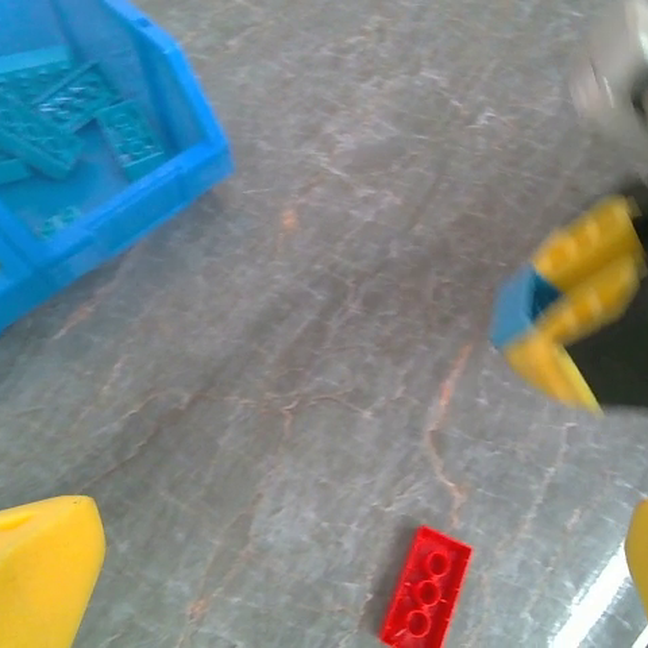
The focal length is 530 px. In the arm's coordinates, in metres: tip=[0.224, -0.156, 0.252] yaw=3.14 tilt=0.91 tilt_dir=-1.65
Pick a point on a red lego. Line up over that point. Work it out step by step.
Red lego: at (427, 593)
Going straight down, the gripper lands at: (330, 567)
Offset right in the image ≈ 0.053 m
Offset up in the image ≈ -0.015 m
Image right, in the arm's axes = (cos(yaw), sin(yaw)) = (cos(3.14), sin(3.14)) = (-1.000, 0.002)
Image up, in the arm's axes = (-sin(yaw), cos(yaw)) = (-0.002, -1.000)
Move = offset right * image right + offset up * image up = 0.053 * (-1.000, 0.002) + (-0.015) * (-0.002, -1.000) = (-0.053, 0.015) m
Target = tip + move = (0.224, -0.156) + (-0.053, 0.015) = (0.171, -0.141) m
Length of the move = sqrt((-0.053)^2 + 0.015^2) = 0.055 m
Lined up before moving (within 0.02 m)? 0.055 >= 0.02, so no
